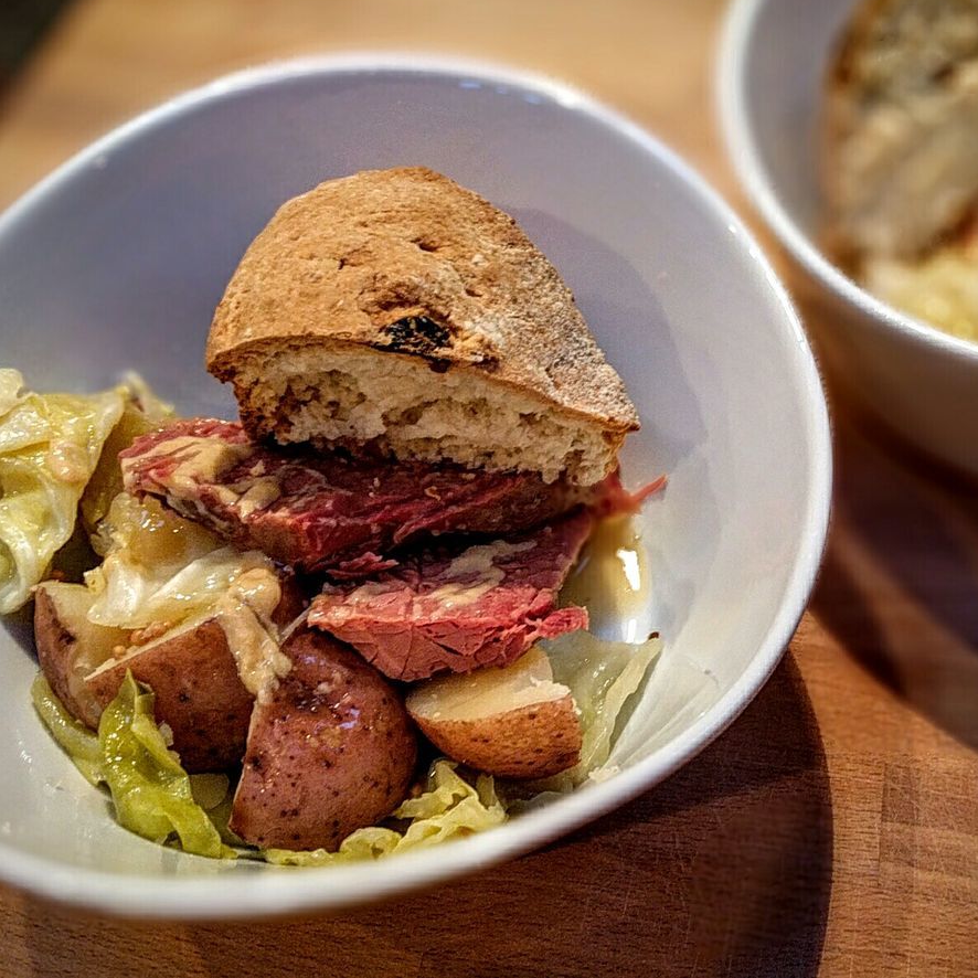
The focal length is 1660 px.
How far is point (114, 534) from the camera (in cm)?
34.7
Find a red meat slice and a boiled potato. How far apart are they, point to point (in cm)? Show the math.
Red meat slice: pixel (330, 496), depth ≈ 34.1 cm
Boiled potato: pixel (325, 750), depth ≈ 32.2 cm
Gap across the image ≈ 4.9 cm
Depth gap = 34.1 − 32.2 = 1.9 cm
Distance = √(gap across the image² + depth gap²) = √(4.9² + 1.9²) = 5.3 cm
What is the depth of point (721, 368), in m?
0.359
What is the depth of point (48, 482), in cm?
34.5
